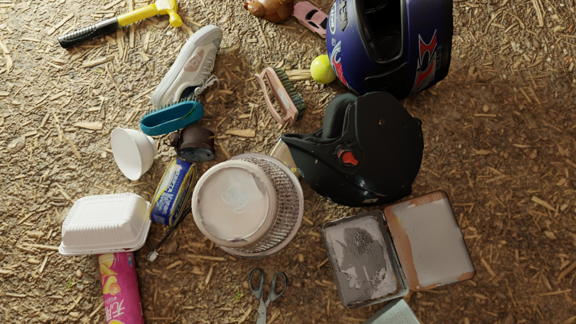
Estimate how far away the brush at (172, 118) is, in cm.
88.3
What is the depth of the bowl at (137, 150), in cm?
91.0
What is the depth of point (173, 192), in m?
0.857
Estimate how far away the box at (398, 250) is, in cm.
82.0
